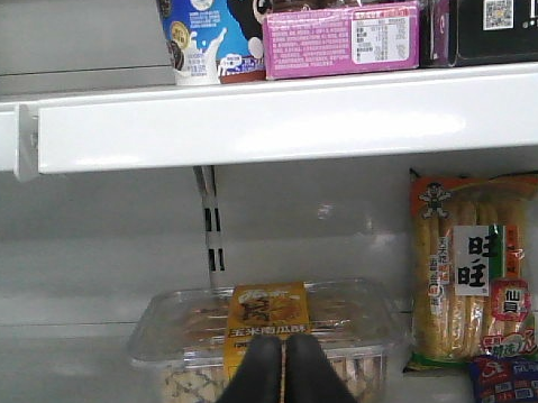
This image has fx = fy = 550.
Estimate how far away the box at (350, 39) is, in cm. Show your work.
True size ~ 8.5 cm
Endpoints: (264, 47), (418, 34)
Apparent size = sqrt((418 - 264)**2 + (47 - 34)**2) = 155 px
Distance = focal length * true size / apparent size = 550 * 8.5 / 155 = 30.2 cm
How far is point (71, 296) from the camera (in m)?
0.69
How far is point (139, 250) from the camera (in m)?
0.66
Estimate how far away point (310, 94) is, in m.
0.23
